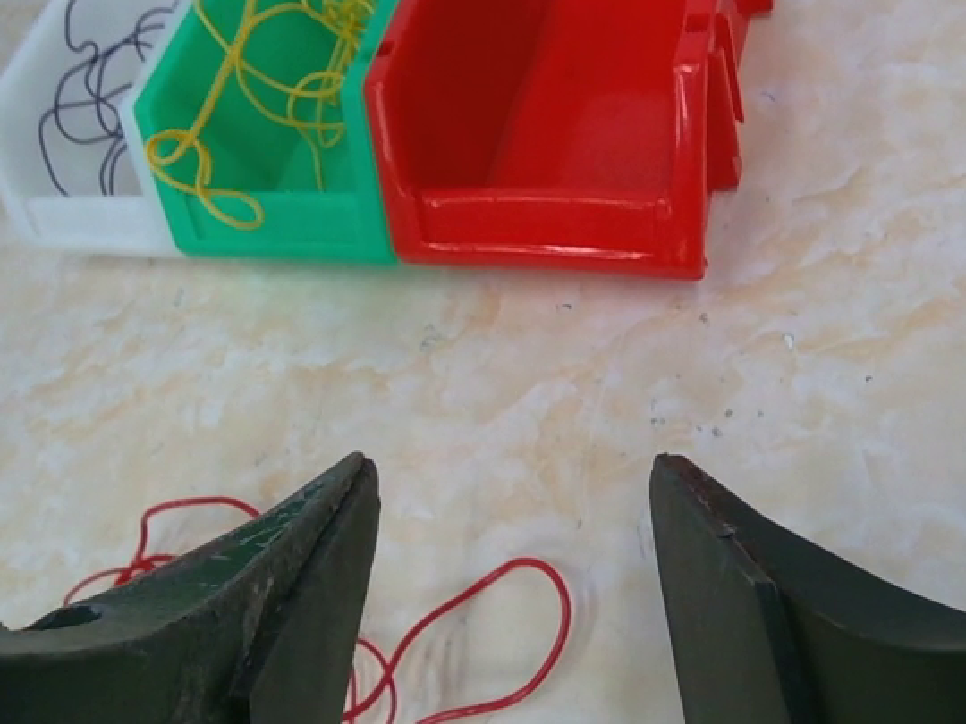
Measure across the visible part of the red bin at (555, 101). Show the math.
Real size ≈ 12.7 cm
Edges: (367, 81), (739, 103)
Size in the image = √((739 − 367)² + (103 − 81)²) = 373 px
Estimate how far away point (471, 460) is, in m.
0.284
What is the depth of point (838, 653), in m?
0.062
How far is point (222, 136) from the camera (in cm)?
35.4
